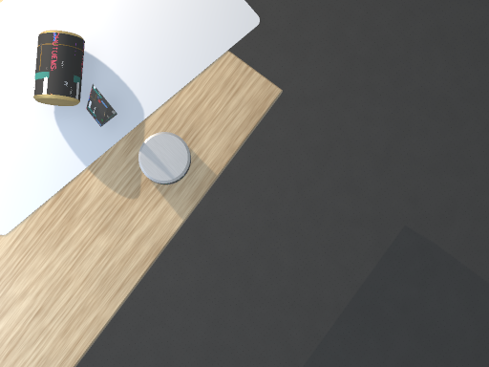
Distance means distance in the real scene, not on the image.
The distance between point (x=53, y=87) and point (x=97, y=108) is 7.6 cm.
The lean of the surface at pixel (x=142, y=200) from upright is 90°.
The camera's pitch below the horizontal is 85°.
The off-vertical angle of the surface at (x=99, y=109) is 21°.
